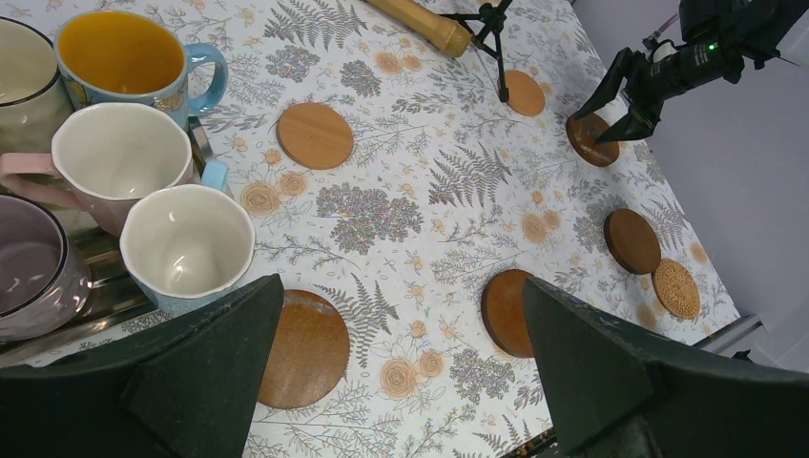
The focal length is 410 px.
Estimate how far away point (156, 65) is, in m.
0.355
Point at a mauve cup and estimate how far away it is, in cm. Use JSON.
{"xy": [43, 266], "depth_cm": 33.7}
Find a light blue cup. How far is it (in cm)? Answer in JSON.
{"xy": [125, 61], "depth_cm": 35.3}
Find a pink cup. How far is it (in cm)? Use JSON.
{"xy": [119, 156], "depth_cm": 33.1}
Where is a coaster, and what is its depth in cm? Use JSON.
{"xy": [307, 362], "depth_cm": 38.5}
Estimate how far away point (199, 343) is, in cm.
9.0
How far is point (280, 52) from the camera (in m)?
0.518
